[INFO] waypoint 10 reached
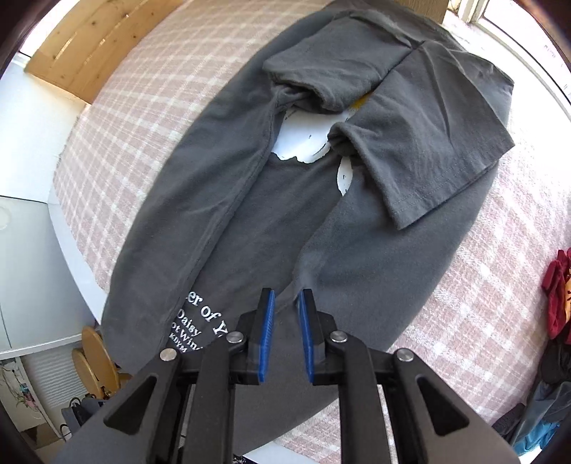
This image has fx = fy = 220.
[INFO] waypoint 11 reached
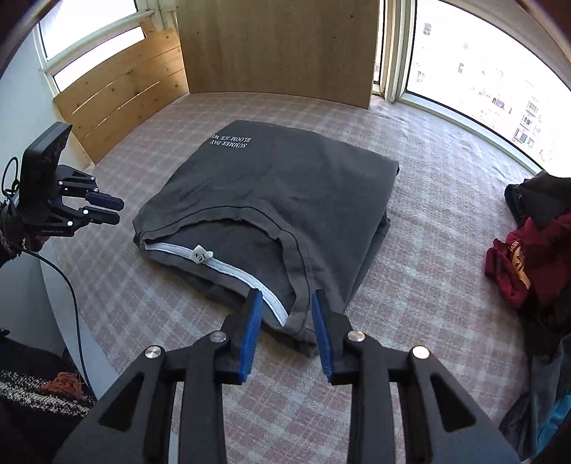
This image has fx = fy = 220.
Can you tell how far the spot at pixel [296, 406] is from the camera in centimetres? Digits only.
13.5
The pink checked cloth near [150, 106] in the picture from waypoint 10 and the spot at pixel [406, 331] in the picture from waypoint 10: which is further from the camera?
pink checked cloth near [150, 106] in the picture from waypoint 10
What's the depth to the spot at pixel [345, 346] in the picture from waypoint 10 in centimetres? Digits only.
7.1
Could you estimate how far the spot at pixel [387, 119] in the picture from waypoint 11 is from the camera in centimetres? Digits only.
34.0
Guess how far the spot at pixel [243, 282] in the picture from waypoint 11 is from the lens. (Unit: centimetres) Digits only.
17.2
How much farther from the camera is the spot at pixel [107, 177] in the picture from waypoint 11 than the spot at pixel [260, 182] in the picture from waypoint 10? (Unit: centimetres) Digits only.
14.0
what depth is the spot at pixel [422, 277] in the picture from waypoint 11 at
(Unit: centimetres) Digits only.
18.4
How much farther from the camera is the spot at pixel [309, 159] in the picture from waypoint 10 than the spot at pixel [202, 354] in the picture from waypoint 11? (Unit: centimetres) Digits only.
12.0
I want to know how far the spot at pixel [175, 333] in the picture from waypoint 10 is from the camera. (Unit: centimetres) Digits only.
20.6
